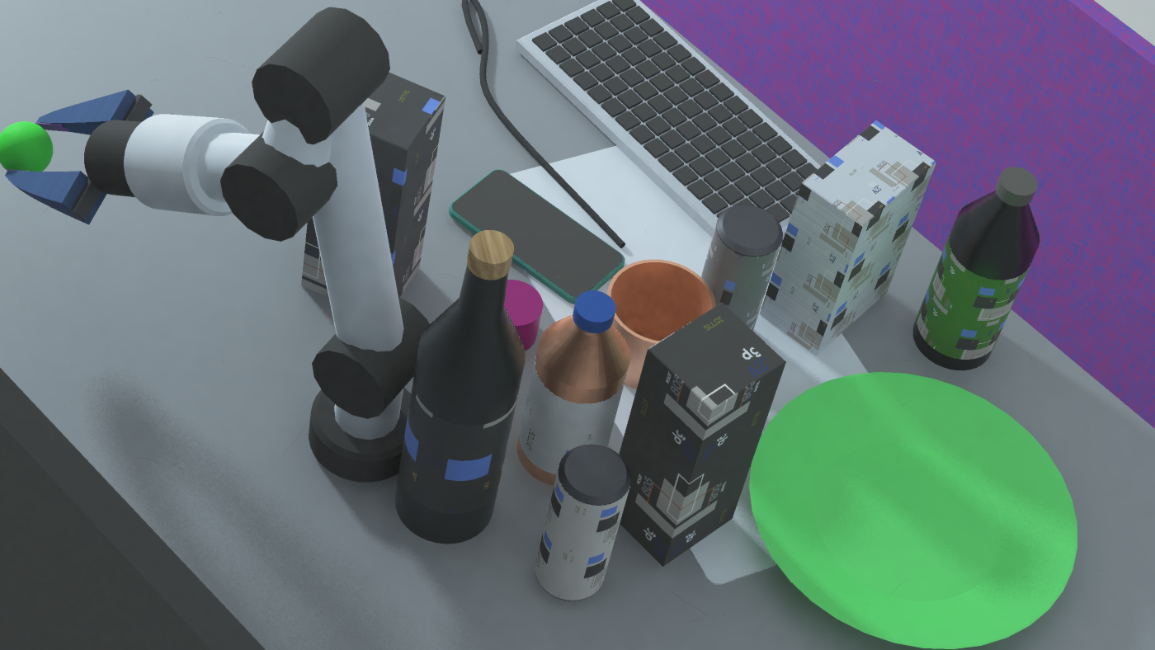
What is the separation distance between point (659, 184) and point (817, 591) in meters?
0.430

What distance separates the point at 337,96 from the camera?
1.640 meters

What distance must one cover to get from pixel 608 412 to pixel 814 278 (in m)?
0.232

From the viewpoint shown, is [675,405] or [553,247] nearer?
[675,405]

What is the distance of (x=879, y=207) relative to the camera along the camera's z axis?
193.9 centimetres

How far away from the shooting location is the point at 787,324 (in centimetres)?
205.2

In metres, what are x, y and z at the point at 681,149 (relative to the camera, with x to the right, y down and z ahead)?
(0.089, -0.151, 2.152)

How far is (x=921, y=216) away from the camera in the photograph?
250.6cm

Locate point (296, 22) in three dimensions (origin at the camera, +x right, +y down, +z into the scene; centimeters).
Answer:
(-24.9, -26.8, 220.7)

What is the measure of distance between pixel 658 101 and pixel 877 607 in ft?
1.735

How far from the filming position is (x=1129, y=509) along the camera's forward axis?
2.000 metres

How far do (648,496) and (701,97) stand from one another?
0.471 metres

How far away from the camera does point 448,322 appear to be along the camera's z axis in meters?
1.728

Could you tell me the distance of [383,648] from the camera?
181.6cm

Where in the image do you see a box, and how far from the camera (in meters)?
(846, 237), 1.945 meters

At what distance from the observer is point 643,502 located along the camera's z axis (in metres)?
1.873

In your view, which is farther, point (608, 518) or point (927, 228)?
point (927, 228)

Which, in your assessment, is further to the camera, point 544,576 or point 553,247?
point 553,247
